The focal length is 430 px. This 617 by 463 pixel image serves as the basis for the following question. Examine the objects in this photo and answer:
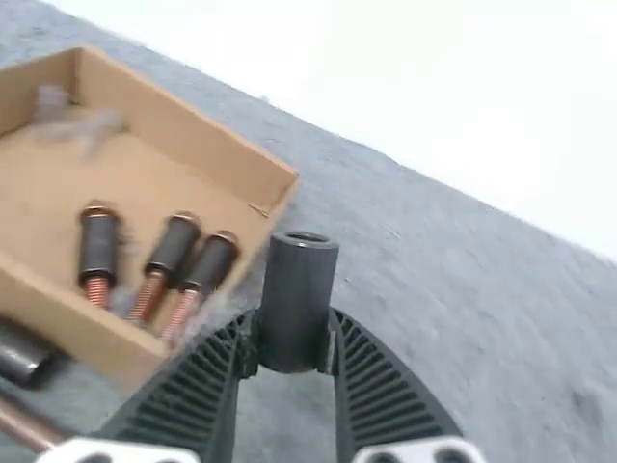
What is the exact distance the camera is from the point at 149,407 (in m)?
0.081

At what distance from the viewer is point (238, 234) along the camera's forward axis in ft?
0.880

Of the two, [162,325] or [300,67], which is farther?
[300,67]

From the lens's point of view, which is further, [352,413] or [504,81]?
[504,81]

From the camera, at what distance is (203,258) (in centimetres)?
23.4

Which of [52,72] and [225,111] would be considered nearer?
[52,72]

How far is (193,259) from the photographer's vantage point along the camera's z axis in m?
0.237

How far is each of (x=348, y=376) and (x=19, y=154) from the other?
0.773 ft

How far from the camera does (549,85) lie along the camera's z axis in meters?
0.388

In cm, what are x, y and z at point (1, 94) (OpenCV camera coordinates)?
(-17.1, -7.5, 23.3)

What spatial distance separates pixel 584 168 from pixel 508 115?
10.5cm

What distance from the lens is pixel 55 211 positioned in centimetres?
22.4

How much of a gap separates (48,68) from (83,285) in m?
0.142

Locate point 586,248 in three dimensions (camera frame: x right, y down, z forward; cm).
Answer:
(30.7, 1.9, 49.8)

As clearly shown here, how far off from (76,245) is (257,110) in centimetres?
22.6

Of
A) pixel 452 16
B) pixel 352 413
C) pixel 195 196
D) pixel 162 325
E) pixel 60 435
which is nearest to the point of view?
pixel 352 413

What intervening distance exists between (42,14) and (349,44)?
0.255 meters

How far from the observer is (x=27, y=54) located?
0.312 meters

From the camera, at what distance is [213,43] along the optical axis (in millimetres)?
386

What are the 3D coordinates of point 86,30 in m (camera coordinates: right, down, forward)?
(-0.195, -0.170, 0.367)

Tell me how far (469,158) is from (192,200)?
0.294 metres

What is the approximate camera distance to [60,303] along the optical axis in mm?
158

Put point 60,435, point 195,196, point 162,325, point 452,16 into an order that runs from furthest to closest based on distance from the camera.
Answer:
point 452,16 → point 195,196 → point 162,325 → point 60,435
